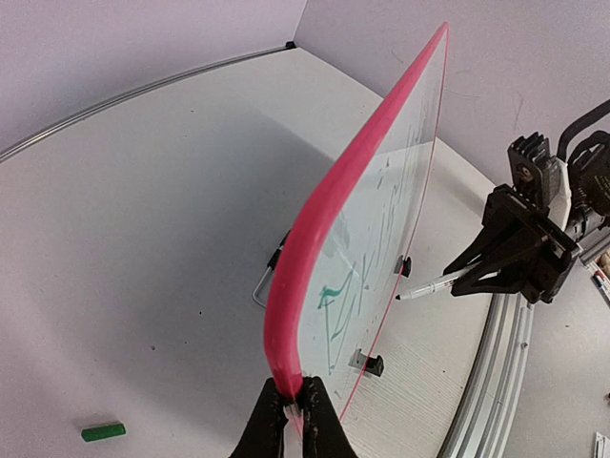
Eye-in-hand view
Comparing how far the point at column 472, row 213 and the point at column 113, row 93 are from the camera, the nearer is the point at column 113, row 93.
From the lens, the point at column 395, row 322 is about 39.4 cm away.
The point at column 456, row 39 and the point at column 17, row 184 sit about 91.0 cm from each other.
From the lens, the point at column 71, row 119 is about 43.4 cm away.
Ranking the point at column 456, row 39 and the point at column 17, row 184 by depth, the farther comes out as the point at column 456, row 39.
The point at column 544, row 31 has a depth from the camera of 48.8 cm.
